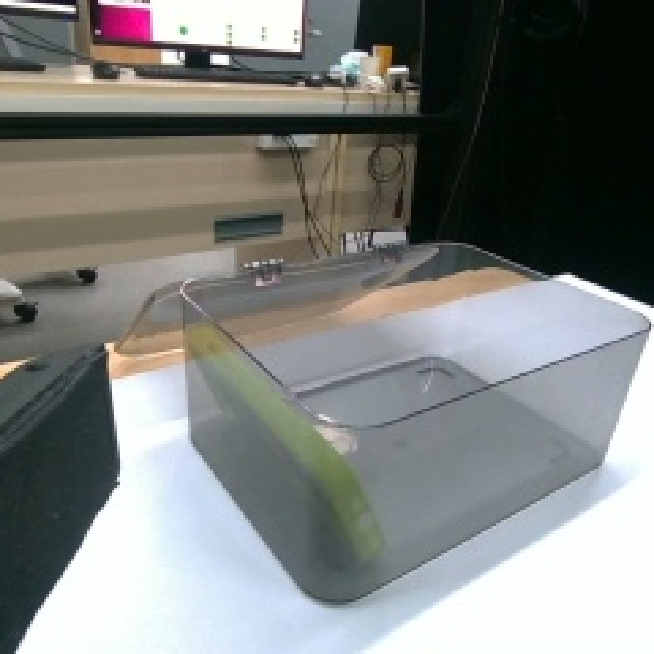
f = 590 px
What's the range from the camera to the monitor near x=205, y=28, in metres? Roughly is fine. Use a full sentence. The monitor near x=205, y=28 is at a depth of 1.68 m.
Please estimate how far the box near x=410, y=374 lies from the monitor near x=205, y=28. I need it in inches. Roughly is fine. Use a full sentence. The estimated distance from the monitor near x=205, y=28 to the box near x=410, y=374 is 62 in.
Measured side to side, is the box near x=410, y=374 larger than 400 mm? No.
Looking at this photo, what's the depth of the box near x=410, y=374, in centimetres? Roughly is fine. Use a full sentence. In this image, the depth of the box near x=410, y=374 is roughly 46 cm.
